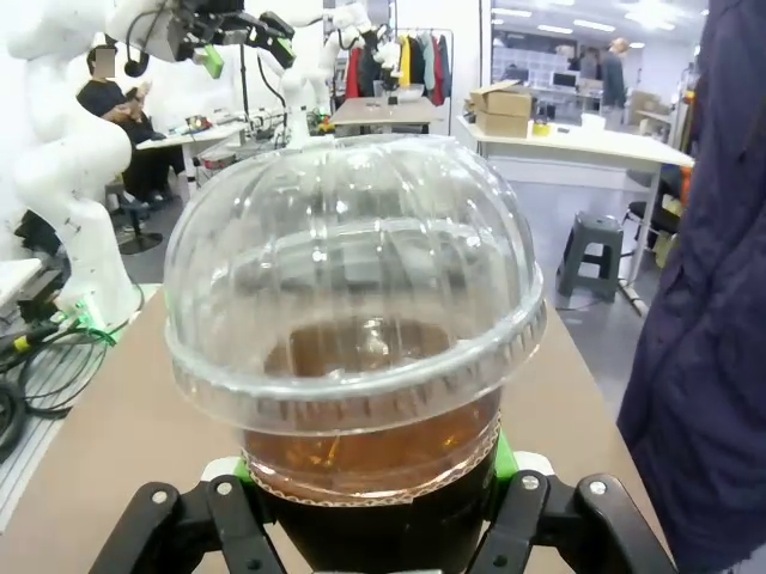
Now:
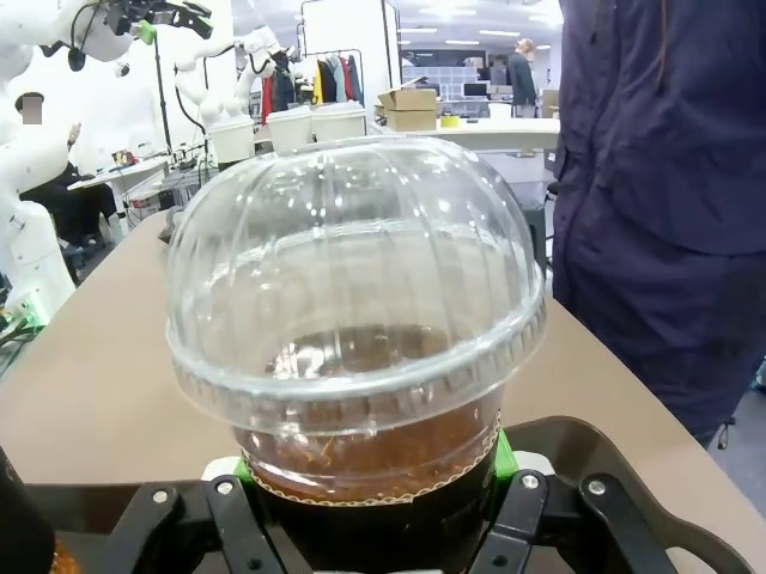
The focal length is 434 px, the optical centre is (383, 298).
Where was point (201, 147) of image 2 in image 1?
[280, 117]
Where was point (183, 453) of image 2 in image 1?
out of view
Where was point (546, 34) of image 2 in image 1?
[641, 33]
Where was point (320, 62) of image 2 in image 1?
[410, 39]
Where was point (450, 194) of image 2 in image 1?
moved
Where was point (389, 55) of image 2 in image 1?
[482, 40]
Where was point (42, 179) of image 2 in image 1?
[101, 181]
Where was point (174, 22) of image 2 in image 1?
[249, 40]
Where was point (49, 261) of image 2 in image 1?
[106, 264]
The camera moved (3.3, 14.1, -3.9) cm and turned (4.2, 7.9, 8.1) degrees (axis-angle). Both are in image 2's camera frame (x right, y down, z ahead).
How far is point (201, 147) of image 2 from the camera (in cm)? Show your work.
In image 1: (280, 117)
Lens distortion: too large to triangulate
Estimated depth ≈ 240.8 cm
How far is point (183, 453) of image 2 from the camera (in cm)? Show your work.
In image 1: out of view, so can't triangulate
Estimated depth ≈ 25.8 cm
